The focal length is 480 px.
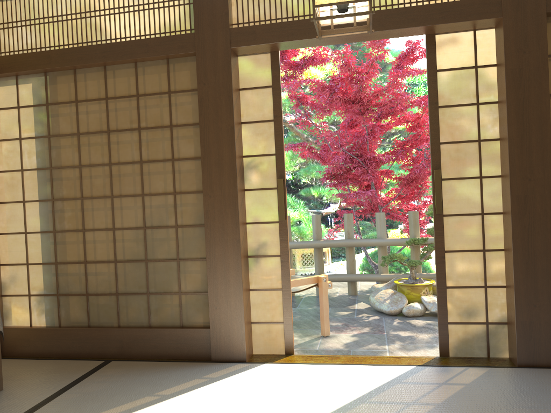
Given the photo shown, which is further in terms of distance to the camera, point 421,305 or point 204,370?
point 421,305

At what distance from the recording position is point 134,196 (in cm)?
361

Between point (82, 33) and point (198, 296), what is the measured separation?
7.22 ft

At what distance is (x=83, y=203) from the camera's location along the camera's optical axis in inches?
146

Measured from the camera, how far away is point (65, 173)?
3725 mm

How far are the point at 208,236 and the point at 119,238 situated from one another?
2.46 feet

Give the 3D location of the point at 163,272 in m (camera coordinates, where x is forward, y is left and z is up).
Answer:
(3.59, 0.84, -0.50)

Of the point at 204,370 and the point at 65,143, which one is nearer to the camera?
the point at 204,370

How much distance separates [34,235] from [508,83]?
11.9ft

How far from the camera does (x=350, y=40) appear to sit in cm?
333

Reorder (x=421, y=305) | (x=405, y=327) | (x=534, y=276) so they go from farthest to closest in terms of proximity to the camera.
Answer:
(x=421, y=305), (x=405, y=327), (x=534, y=276)

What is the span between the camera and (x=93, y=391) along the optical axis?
2.98 meters

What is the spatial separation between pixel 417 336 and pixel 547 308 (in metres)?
1.31

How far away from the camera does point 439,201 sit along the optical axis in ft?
10.7

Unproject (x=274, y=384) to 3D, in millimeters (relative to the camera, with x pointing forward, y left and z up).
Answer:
(2947, 5, -1098)

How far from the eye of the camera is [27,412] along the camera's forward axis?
2.71 meters

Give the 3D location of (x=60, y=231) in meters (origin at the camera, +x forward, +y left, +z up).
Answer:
(3.74, 1.68, -0.20)

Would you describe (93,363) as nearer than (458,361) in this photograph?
No

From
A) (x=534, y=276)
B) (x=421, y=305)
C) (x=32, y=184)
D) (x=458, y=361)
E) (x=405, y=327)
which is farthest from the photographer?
(x=421, y=305)

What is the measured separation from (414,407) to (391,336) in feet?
5.45

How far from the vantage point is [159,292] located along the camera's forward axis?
11.8ft

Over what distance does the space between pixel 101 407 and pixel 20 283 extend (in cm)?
161

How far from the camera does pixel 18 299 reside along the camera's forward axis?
3833 millimetres
